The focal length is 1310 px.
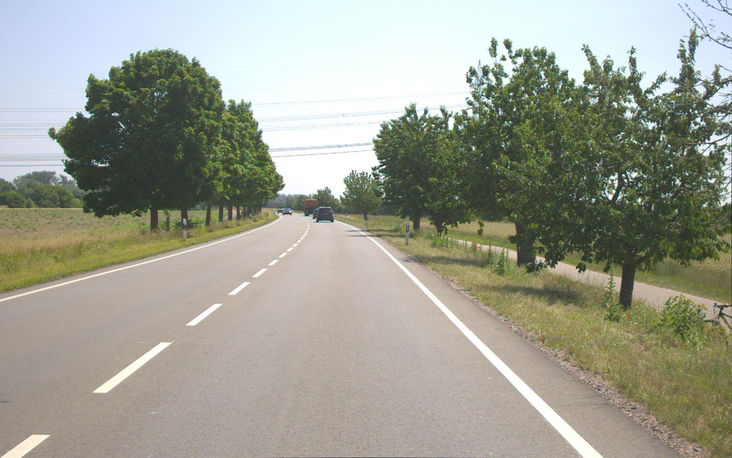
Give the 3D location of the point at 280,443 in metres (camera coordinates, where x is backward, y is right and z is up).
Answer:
(-8.40, -0.53, -1.40)

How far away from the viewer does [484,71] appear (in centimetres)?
4030

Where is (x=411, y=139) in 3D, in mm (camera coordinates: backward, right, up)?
(-75349, 2771, 4876)

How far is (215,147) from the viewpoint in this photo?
6657 centimetres

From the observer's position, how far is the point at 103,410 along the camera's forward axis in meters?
9.85

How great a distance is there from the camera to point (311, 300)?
2116 cm

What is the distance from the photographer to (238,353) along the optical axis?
13729 mm

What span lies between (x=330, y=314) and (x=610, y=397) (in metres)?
8.19

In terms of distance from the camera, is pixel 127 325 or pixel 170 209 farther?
pixel 170 209

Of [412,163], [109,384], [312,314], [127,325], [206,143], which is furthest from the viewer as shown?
[412,163]

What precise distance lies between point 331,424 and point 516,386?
2583 mm

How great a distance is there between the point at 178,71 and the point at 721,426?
6010cm

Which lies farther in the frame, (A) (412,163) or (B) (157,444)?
(A) (412,163)

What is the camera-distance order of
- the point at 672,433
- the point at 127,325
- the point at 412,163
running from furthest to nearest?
the point at 412,163
the point at 127,325
the point at 672,433

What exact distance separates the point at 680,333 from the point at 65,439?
32.8 ft

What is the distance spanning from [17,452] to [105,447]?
560 mm

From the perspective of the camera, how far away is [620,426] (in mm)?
9251

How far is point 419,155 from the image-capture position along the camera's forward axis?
7499cm

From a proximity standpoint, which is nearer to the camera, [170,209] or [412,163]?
[170,209]

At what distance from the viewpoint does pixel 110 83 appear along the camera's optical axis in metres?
66.1

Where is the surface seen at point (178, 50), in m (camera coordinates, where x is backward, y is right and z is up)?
(-68.14, -9.63, 9.00)

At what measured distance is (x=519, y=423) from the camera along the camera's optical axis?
9.33m

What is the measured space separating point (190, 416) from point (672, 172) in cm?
1665
